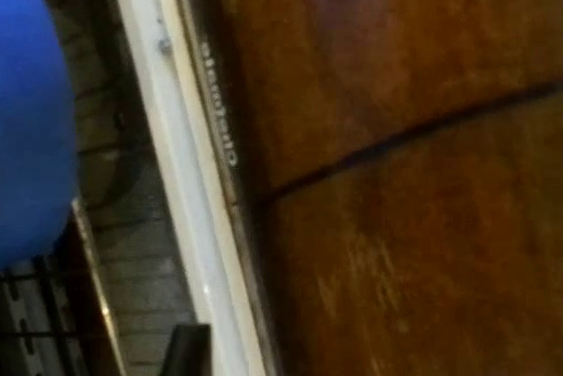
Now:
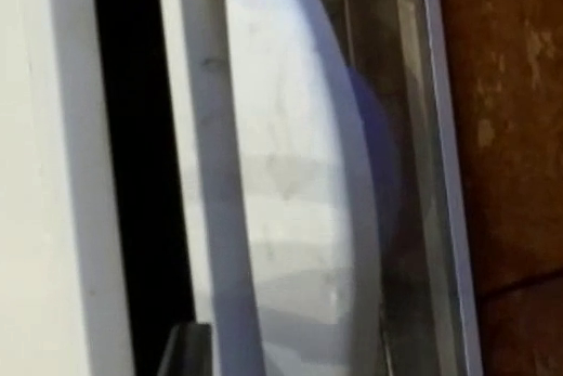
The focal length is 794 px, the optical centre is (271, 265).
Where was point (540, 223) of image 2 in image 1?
[301, 109]
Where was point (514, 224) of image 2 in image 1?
[275, 113]
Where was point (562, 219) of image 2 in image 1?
[322, 102]
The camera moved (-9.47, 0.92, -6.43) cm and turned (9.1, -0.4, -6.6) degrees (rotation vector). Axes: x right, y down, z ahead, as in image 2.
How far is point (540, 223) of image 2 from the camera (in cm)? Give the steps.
In image 1: (301, 109)
Lens distortion: small
Without the rotation = (301, 109) rotated by (-9.1, 0.4, 6.6) degrees = (316, 241)
Parallax in x = 316 - 540 = -224 px
Pixels from centre = 316 - 271 = 45 px
Depth = (focal length * move right - pixels from centre * move ahead) / parallax = (794 * (-9.47) - 45 * (-6.43)) / (-224) = (-7519.18 - (-289.35)) / (-224) = -7229.83 / (-224) = 32.3 cm
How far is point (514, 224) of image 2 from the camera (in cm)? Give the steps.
In image 1: (275, 113)
Lens distortion: small
Without the rotation = (275, 113) rotated by (-9.1, 0.4, 6.6) degrees = (290, 242)
Parallax in x = 290 - 514 = -224 px
Pixels from centre = 290 - 271 = 19 px
Depth = (focal length * move right - pixels from centre * move ahead) / parallax = (794 * (-9.47) - 19 * (-6.43)) / (-224) = (-7519.18 - (-122.17)) / (-224) = -7397.01 / (-224) = 33.0 cm
